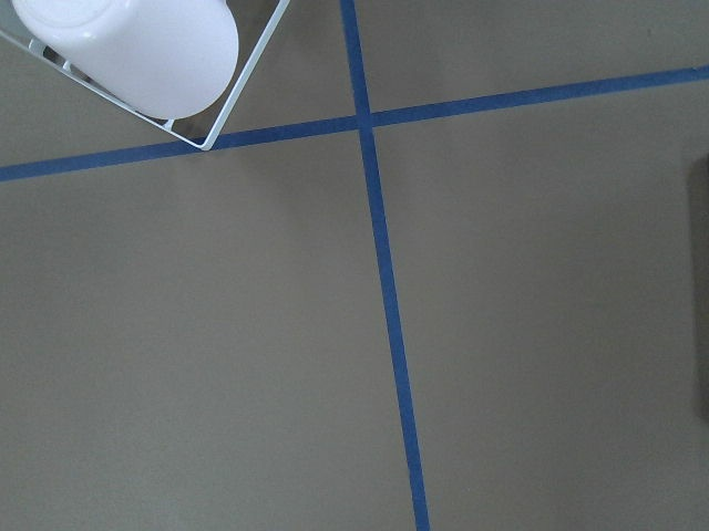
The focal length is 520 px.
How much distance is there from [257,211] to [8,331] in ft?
0.65

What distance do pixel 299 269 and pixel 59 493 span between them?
0.790ft

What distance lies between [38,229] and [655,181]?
1.419 ft

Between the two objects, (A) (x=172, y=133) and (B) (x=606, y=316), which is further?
(B) (x=606, y=316)

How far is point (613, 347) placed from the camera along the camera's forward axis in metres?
0.37

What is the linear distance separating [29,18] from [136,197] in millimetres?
170

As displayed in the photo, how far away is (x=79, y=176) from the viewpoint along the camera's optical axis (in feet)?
1.17

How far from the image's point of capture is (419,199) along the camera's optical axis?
36.1 centimetres

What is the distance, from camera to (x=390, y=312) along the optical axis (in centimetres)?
36.7

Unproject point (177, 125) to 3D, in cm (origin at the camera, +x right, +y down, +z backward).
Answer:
(-12.1, -9.8, -35.3)

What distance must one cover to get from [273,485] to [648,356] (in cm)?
28.7

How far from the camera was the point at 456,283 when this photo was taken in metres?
0.37

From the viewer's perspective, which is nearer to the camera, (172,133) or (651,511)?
(172,133)

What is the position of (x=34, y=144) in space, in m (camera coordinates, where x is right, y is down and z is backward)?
(-0.220, -0.086, -0.354)

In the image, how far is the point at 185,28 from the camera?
0.740 feet

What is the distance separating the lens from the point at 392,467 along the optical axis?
1.232 ft

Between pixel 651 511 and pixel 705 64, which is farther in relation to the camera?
pixel 651 511

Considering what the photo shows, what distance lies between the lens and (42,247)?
1.179 feet

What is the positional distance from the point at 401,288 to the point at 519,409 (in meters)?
0.12

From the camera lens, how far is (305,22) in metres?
0.35

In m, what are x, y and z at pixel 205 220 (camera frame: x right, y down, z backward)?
(-0.104, -0.033, -0.360)
